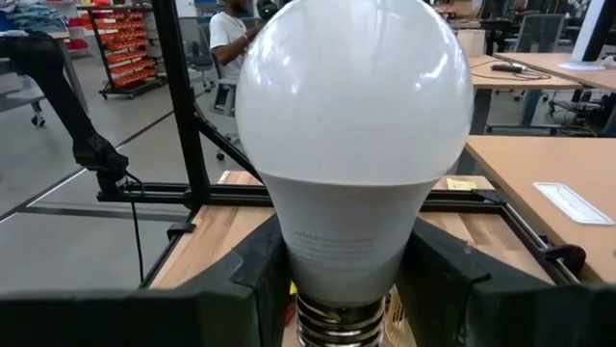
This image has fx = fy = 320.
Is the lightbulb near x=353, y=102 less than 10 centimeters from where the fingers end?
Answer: yep
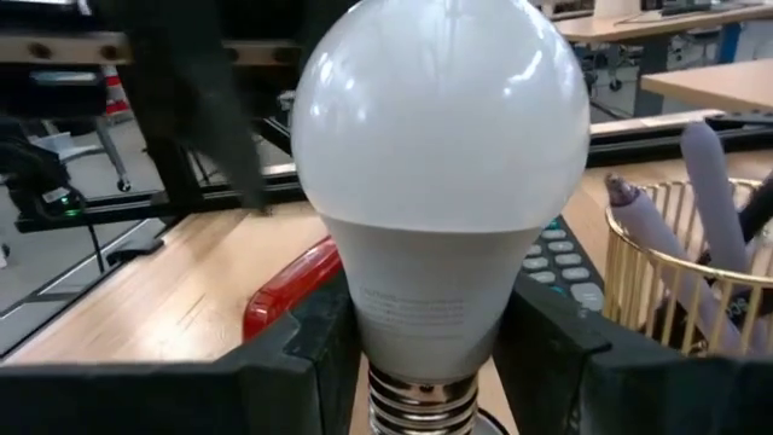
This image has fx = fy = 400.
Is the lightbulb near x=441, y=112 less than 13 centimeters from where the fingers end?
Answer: yep
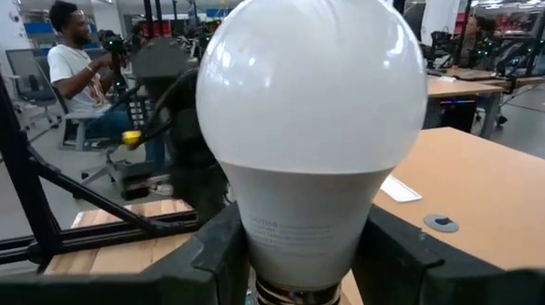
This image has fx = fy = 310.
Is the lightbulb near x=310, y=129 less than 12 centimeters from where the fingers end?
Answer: yep
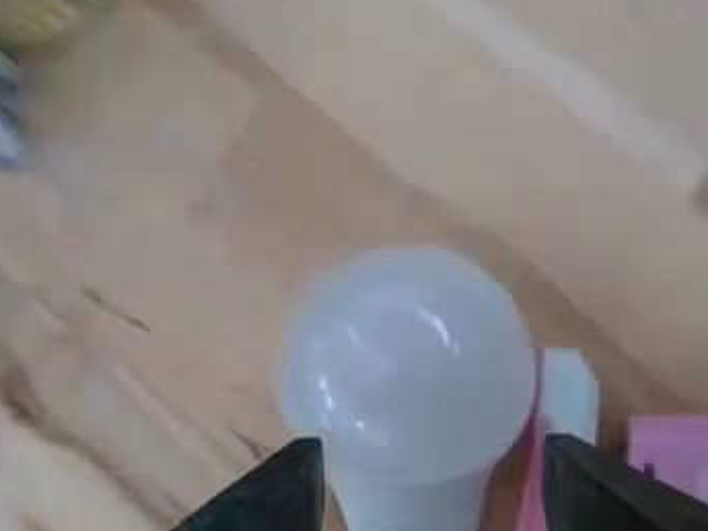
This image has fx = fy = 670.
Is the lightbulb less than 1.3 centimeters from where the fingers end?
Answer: nope
